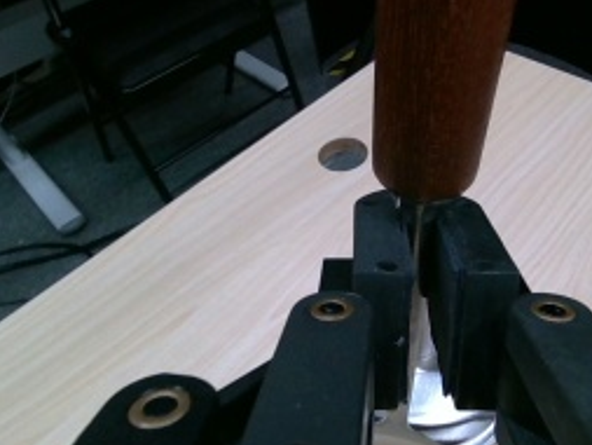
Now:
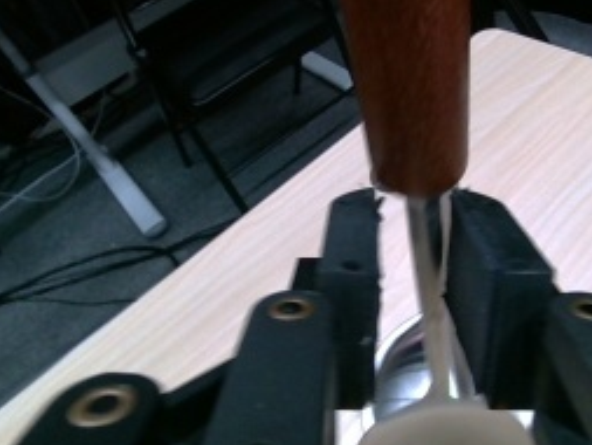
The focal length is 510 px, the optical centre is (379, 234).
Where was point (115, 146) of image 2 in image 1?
[26, 136]
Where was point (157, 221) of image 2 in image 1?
[74, 217]
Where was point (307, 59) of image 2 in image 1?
[240, 58]
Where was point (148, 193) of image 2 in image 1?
[63, 187]
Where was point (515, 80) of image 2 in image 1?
hidden
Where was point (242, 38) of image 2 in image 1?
[176, 28]
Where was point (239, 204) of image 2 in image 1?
[167, 200]
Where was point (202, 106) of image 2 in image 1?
[131, 94]
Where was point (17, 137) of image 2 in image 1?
out of view
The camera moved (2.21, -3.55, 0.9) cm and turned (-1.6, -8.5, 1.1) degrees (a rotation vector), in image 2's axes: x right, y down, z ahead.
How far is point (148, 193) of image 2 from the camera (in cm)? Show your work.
Same point in image 1: (63, 187)
Lens distortion: small
Corrected for the turn = (63, 187) rotated by (1.6, 8.5, -1.1) degrees = (158, 182)
Shift in y = 182 - 193 = -11 px
Pixels from centre = 182 - 234 = -52 px
Depth = (focal length × move down - pixels from centre × move ahead) / shift = (510 × (-3.55) - (-52) × 0.9) / (-11) = (-1810.5 - (-46.8)) / (-11) = -1763.7 / (-11) = 160.3 cm
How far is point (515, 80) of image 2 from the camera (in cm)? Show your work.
Same point in image 1: hidden, so can't triangulate
Depth by eye ≈ 54.0 cm
